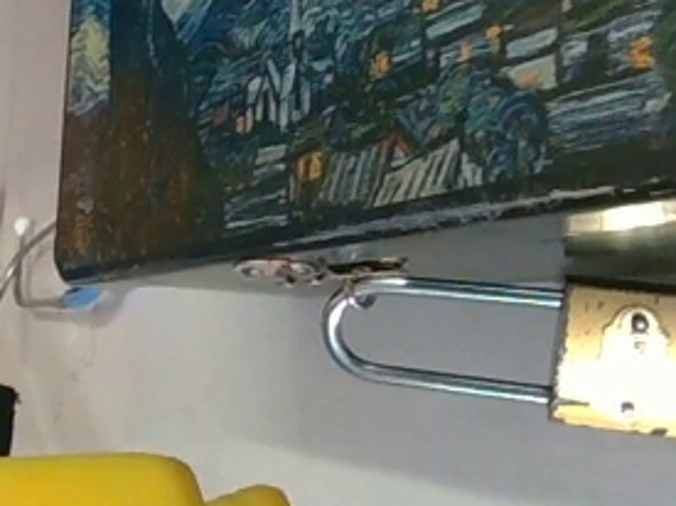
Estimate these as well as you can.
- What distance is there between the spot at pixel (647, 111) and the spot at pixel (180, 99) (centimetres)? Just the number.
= 13.2
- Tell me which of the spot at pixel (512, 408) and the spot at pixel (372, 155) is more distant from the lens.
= spot at pixel (512, 408)
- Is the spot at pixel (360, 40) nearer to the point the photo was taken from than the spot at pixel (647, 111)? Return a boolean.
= False
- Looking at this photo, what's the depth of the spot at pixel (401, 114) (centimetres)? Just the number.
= 15.3
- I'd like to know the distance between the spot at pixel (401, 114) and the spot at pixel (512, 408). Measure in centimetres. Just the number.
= 11.7
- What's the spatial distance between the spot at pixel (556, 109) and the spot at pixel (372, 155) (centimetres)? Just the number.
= 3.8
